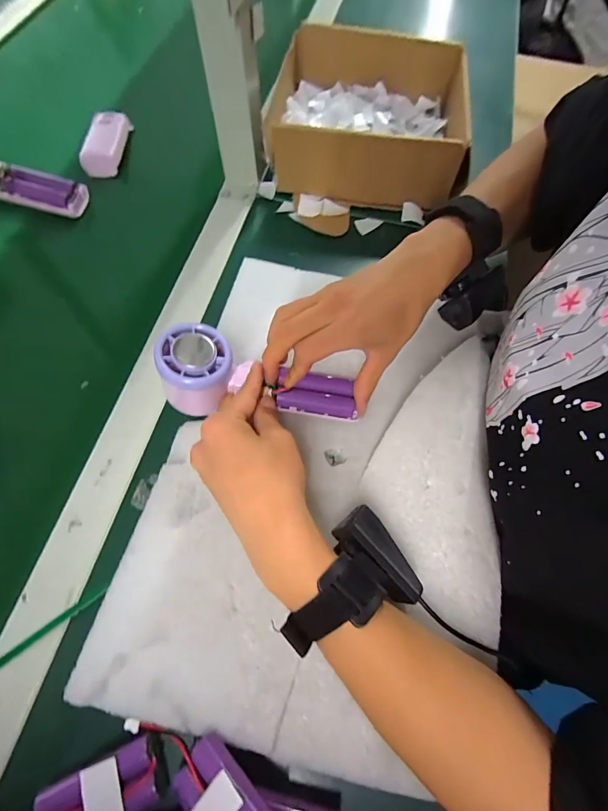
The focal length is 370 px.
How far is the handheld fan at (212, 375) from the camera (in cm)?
31.0
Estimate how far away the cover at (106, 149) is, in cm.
44.6
